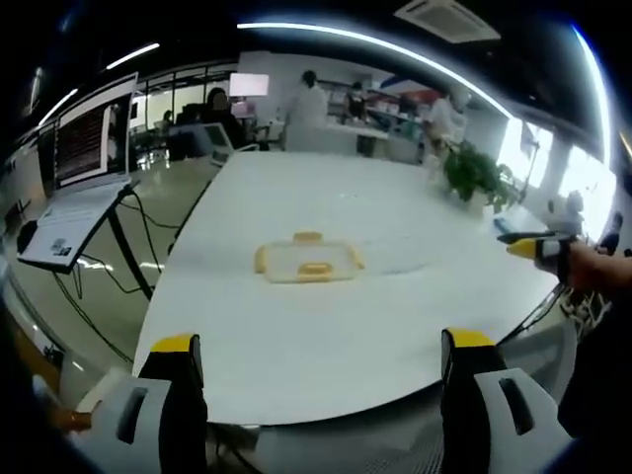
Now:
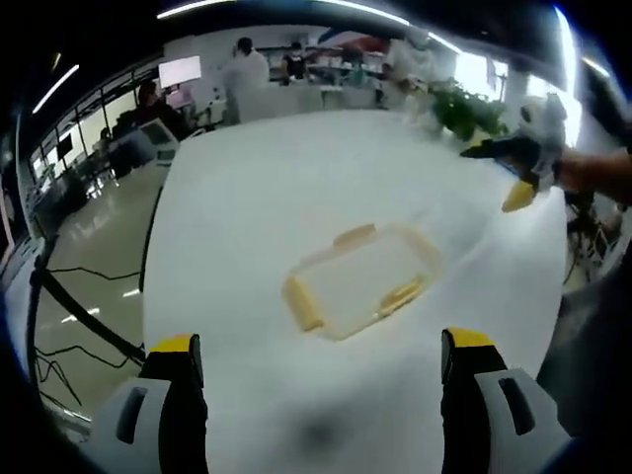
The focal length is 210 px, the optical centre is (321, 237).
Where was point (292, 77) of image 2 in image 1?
[352, 116]
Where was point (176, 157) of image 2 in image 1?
[227, 162]
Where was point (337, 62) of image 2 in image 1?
[394, 110]
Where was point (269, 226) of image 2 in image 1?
[266, 222]
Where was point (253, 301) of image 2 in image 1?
[237, 253]
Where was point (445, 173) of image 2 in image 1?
[422, 222]
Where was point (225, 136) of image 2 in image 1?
[268, 159]
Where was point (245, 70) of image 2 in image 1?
[305, 102]
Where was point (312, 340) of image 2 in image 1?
[257, 278]
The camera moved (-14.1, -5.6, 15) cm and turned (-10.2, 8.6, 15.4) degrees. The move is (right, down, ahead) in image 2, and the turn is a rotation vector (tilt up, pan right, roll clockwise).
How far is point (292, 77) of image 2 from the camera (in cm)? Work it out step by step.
Match in image 1: (352, 116)
Lens distortion: too large to triangulate
Estimated depth ≈ 328.8 cm
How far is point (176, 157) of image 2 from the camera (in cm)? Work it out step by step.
Match in image 1: (227, 162)
Lens distortion: too large to triangulate
Estimated depth ≈ 56.7 cm
